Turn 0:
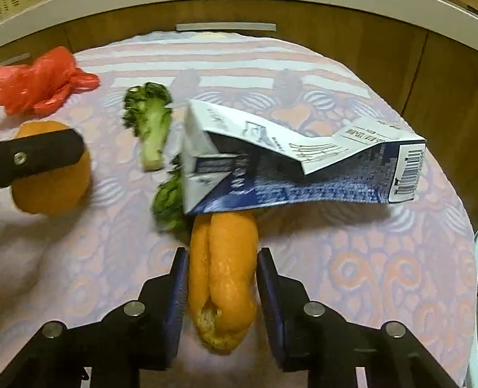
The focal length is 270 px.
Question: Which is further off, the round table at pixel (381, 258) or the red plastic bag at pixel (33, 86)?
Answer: the red plastic bag

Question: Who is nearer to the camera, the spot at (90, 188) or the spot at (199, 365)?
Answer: the spot at (199, 365)

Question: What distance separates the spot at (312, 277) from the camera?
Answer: approximately 13.5 centimetres

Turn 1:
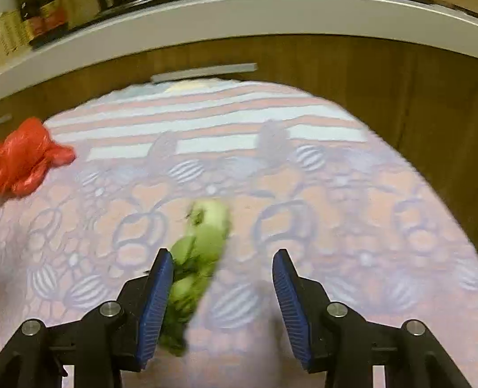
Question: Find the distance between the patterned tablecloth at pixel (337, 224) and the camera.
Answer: approximately 16.6 centimetres

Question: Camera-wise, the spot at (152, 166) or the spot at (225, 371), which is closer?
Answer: the spot at (225, 371)

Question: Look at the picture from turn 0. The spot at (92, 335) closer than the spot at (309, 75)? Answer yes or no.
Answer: yes

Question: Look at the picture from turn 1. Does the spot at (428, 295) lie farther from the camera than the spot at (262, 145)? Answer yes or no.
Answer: no

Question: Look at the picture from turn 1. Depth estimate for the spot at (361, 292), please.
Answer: approximately 13.5 centimetres

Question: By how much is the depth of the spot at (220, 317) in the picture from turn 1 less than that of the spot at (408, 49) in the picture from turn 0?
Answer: 16.5 centimetres

